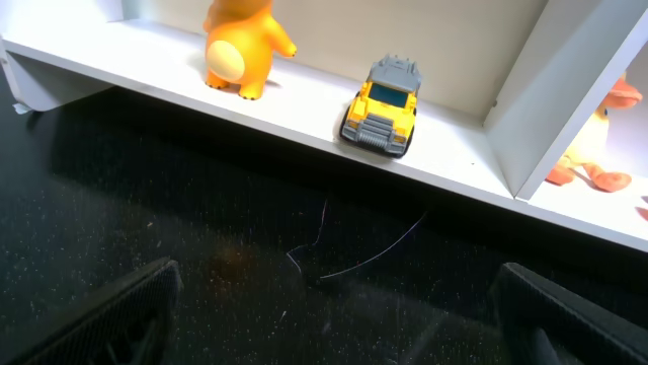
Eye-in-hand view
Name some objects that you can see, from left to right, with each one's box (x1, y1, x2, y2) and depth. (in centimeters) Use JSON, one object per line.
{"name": "orange toy figure", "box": [204, 0, 297, 100], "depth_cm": 30.4}
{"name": "yellow toy truck", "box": [340, 55, 422, 158], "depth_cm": 26.7}
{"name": "orange toy figure", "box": [546, 74, 642, 193], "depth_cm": 32.2}

